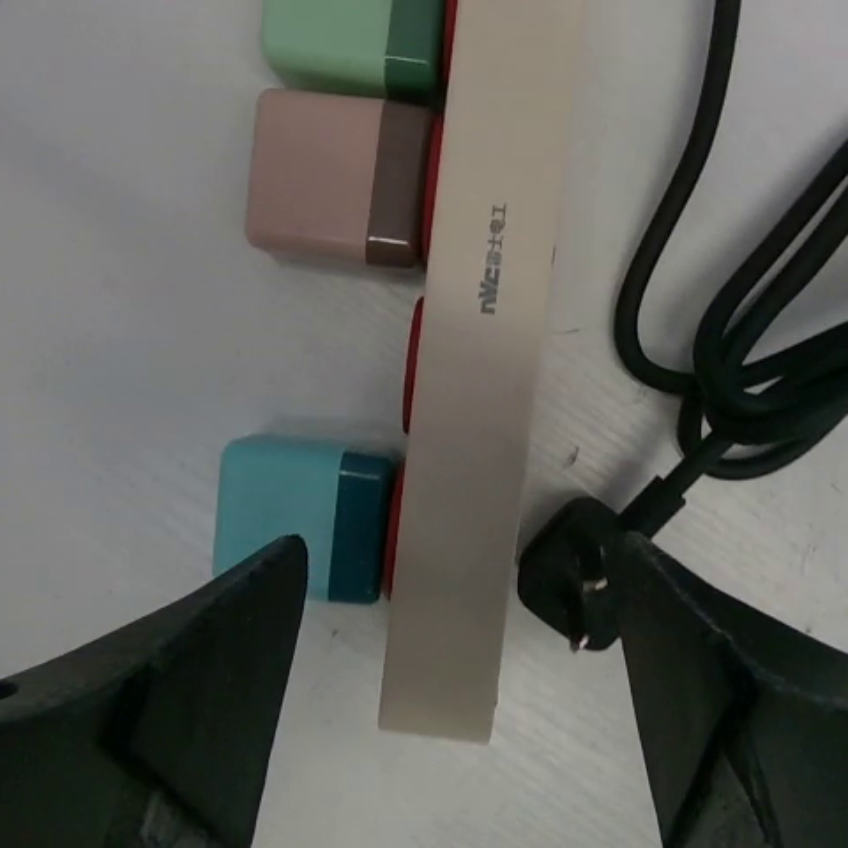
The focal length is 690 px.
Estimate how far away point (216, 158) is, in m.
0.191
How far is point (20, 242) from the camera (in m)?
0.190
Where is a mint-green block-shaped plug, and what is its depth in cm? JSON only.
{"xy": [368, 48], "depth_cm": 16.7}
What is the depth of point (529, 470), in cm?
20.6
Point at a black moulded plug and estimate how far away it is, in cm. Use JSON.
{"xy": [564, 583], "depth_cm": 18.8}
